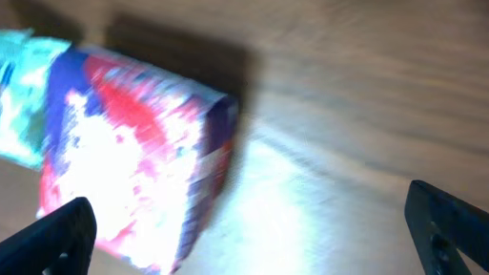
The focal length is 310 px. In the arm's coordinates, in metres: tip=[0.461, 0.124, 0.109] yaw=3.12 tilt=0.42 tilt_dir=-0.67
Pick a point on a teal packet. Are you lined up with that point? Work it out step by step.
Teal packet: at (2, 127)
Spot straight below the gripper: (300, 124)
Error right in the picture ~ -0.230 m
Error up in the picture ~ -0.013 m
Picture right, in the arm's axes = (cos(yaw), sin(yaw)) = (cos(3.12), sin(3.12)) = (-1.000, 0.022)
Picture up, in the arm's axes = (-sin(yaw), cos(yaw)) = (-0.022, -1.000)
Move = error right * picture right + error up * picture up = -0.230 * (-1.000, 0.022) + (-0.013) * (-0.022, -1.000) = (0.230, 0.008) m
New position = tip + move = (0.461, 0.124) + (0.230, 0.008) = (0.691, 0.132) m
Length of the move = sqrt(0.230**2 + 0.008**2) = 0.230 m
Lined up (within 0.02 m)? 0.230 >= 0.02, so no
